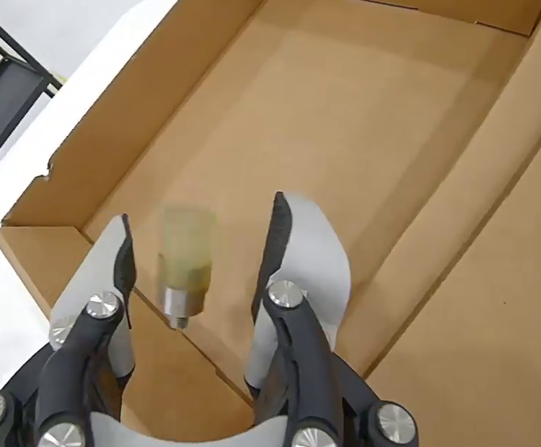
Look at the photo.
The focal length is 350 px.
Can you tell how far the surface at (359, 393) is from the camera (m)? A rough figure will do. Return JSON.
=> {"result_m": 0.08}
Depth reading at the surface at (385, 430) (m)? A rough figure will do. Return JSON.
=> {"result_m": 0.07}
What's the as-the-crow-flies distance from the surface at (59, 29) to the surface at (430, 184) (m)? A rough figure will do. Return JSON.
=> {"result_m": 2.17}
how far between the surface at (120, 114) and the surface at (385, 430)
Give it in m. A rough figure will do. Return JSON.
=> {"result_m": 0.25}
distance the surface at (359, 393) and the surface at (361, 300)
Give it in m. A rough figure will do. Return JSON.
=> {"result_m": 0.06}
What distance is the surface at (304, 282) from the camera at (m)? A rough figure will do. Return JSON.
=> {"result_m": 0.10}
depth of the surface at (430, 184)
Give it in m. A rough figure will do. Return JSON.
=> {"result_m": 0.22}
